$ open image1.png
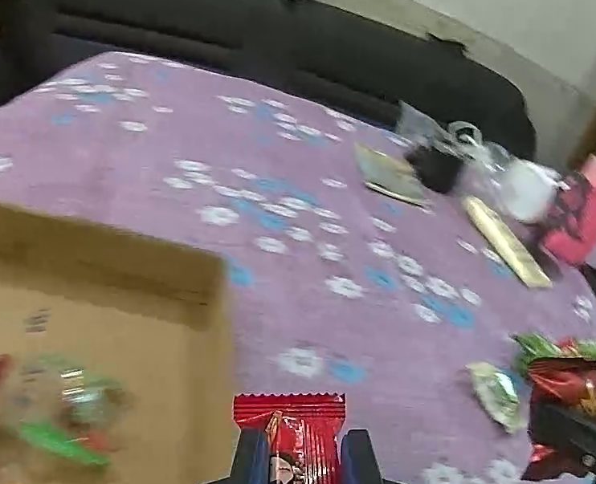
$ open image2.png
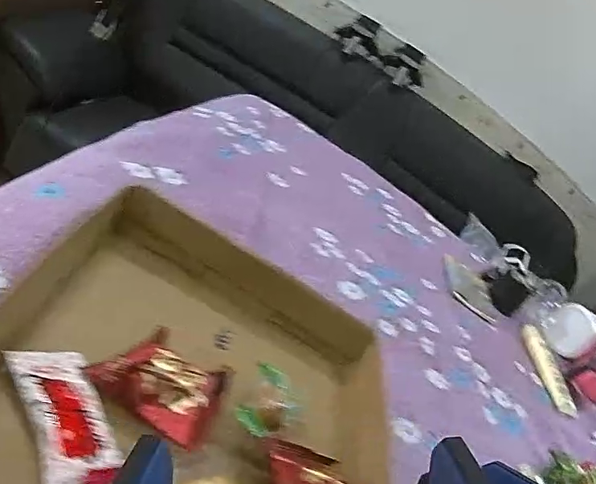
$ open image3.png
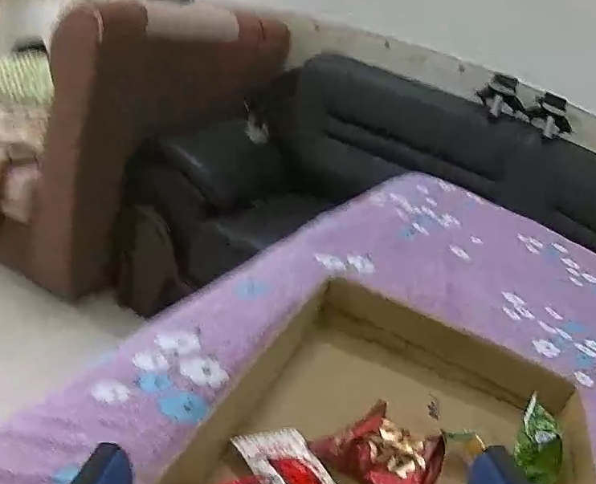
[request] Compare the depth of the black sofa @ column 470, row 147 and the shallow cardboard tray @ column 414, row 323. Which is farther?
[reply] Between the black sofa @ column 470, row 147 and the shallow cardboard tray @ column 414, row 323, the one lying at greater depth is the black sofa.
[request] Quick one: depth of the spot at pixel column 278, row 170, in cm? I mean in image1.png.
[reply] Seen from the camera, the spot at pixel column 278, row 170 lies at a depth of 50.6 cm.
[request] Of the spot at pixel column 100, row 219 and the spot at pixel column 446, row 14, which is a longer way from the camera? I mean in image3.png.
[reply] Given the spot at pixel column 100, row 219 and the spot at pixel column 446, row 14, the farther one from the lens is the spot at pixel column 446, row 14.
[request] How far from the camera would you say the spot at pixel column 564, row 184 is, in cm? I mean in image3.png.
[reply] The estimated depth of the spot at pixel column 564, row 184 from the camera is 141.0 cm.
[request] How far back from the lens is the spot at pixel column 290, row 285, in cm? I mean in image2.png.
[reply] The spot at pixel column 290, row 285 is at a depth of 32.9 cm.
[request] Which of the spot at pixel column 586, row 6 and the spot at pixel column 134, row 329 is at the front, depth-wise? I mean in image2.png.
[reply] Between the spot at pixel column 586, row 6 and the spot at pixel column 134, row 329, the one more in the foreground is the spot at pixel column 134, row 329.
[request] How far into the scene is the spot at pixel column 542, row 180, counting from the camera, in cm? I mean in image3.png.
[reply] From where the picture was taken, the spot at pixel column 542, row 180 is about 143.1 cm away.
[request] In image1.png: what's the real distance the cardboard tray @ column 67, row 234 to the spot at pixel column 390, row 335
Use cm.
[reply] distance from the cardboard tray @ column 67, row 234 to the spot at pixel column 390, row 335 is roughly 22.4 cm
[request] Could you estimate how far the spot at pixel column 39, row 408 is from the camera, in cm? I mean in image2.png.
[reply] Looking through the camera, the spot at pixel column 39, row 408 is about 17.4 cm away.
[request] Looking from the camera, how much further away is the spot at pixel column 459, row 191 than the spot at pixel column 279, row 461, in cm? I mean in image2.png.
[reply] The camera's distance to the spot at pixel column 459, row 191 is greater than its distance to the spot at pixel column 279, row 461 by 137.7 cm.
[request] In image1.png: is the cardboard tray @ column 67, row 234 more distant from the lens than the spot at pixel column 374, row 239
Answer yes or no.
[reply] No.
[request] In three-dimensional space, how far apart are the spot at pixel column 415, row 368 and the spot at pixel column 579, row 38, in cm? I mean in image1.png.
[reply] Measured point to point, the spot at pixel column 415, row 368 and the spot at pixel column 579, row 38 are 189.8 cm apart.
